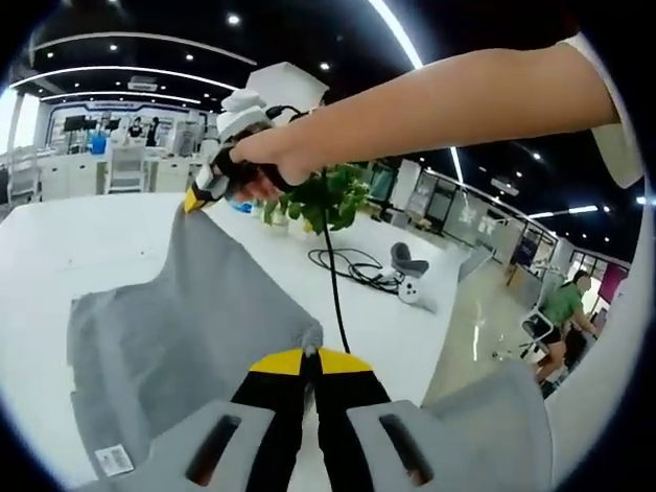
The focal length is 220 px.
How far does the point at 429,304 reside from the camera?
0.590 meters

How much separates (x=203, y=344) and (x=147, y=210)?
0.658 metres

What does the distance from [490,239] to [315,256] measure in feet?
20.968

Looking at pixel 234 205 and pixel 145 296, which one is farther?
pixel 234 205

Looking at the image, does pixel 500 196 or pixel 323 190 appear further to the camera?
pixel 500 196

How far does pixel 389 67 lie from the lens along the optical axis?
2456 mm

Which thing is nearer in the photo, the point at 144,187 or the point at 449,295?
the point at 449,295

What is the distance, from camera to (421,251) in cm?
126.1

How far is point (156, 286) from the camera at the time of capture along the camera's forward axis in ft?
0.935

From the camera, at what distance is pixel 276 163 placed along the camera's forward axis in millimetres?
254

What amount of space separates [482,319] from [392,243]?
244.1 cm

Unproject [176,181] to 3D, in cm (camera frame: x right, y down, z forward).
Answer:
(-179.9, -78.3, 211.1)

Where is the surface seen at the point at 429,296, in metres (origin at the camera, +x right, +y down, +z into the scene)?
(0.332, 0.161, 0.656)

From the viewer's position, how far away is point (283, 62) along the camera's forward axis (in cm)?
256.5

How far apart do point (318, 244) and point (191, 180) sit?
7.653ft

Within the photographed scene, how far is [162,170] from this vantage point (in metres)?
1.923

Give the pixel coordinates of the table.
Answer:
(55, 247)

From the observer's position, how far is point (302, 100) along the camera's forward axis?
3.061 m
